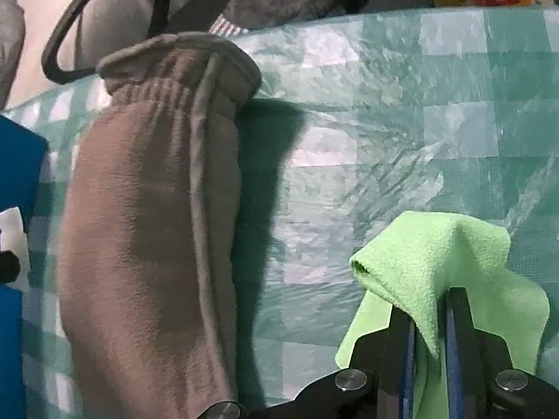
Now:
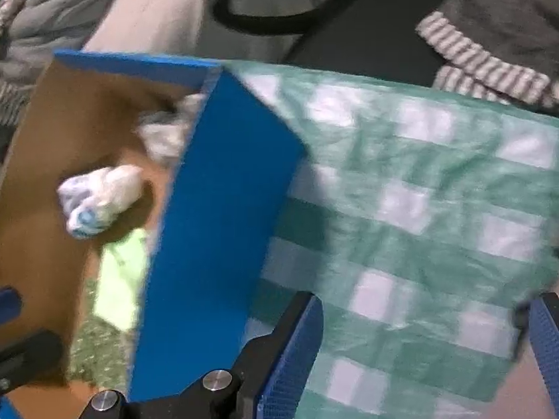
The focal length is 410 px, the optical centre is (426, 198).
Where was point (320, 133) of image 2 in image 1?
[54, 129]
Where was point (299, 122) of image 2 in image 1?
[45, 128]
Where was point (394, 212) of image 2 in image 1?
hidden
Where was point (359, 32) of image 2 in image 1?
hidden
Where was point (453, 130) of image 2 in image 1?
hidden
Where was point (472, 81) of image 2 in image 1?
hidden
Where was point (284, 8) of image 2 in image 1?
hidden
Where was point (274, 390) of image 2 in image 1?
on the gripper
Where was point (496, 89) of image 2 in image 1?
hidden
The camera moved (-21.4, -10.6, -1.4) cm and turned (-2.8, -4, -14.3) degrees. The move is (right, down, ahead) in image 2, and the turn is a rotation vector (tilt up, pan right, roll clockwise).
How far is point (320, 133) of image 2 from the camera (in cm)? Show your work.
Match in image 1: (54, 129)
Lens distortion: too large to triangulate
Depth ≈ 28.0 cm
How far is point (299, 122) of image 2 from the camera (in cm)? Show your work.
Match in image 1: (45, 128)
Lens distortion: too large to triangulate
Depth ≈ 28.4 cm
